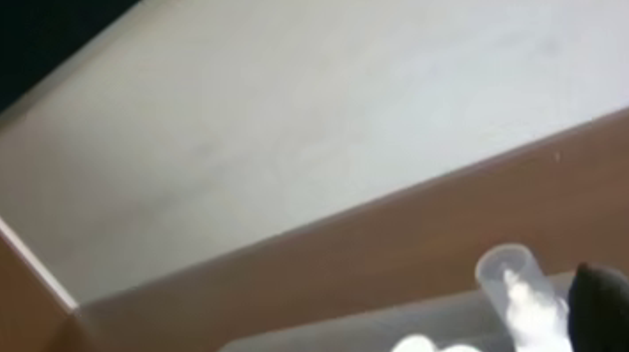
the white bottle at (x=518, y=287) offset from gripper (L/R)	5 inches right
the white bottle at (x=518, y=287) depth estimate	11 inches
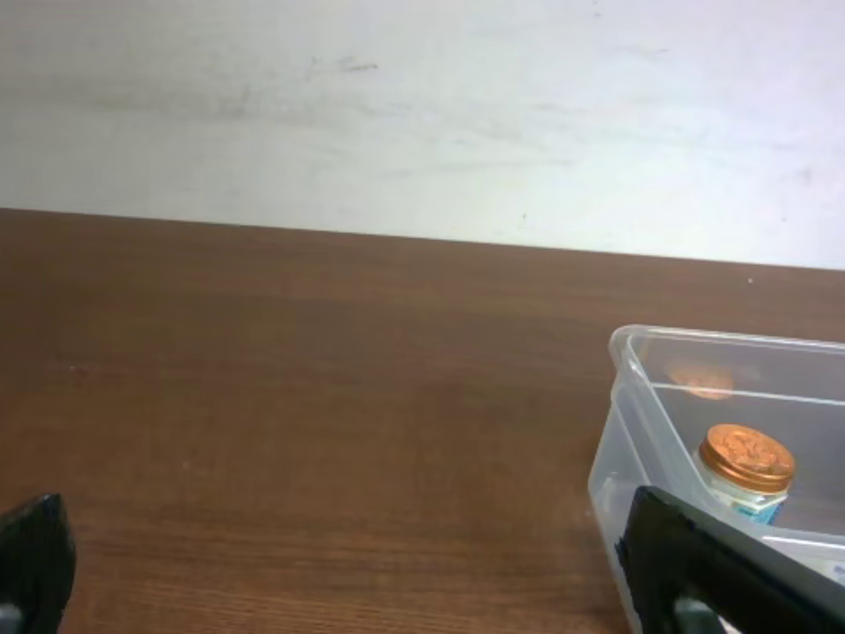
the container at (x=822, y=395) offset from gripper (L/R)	10 inches right
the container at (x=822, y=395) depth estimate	12 inches
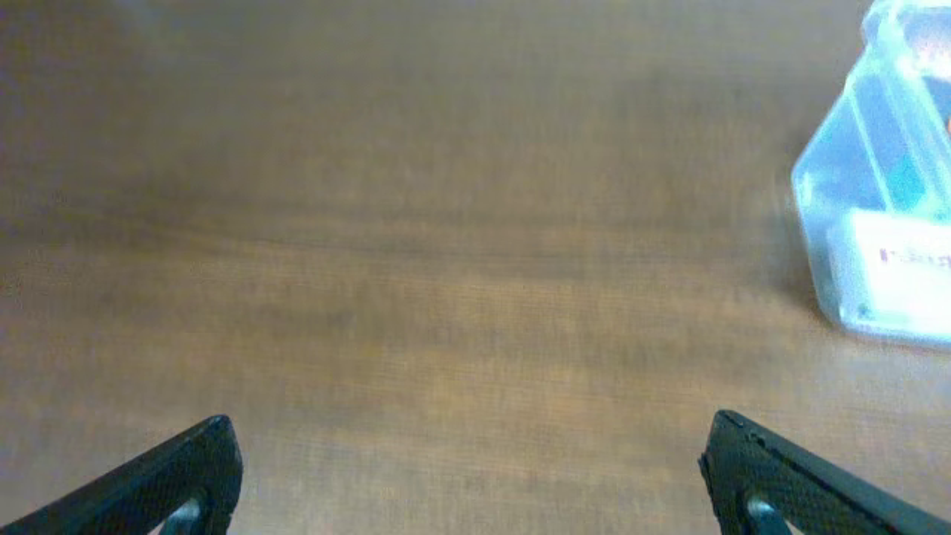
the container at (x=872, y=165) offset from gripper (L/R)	8 inches right
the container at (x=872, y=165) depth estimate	9 inches
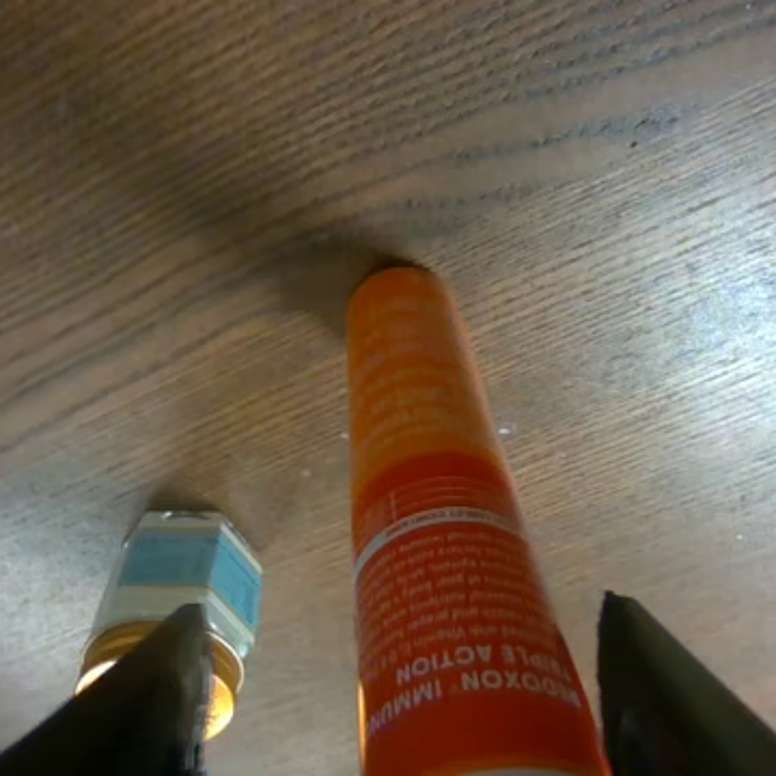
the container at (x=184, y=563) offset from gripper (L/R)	2 inches left
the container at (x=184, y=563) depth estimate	7 inches
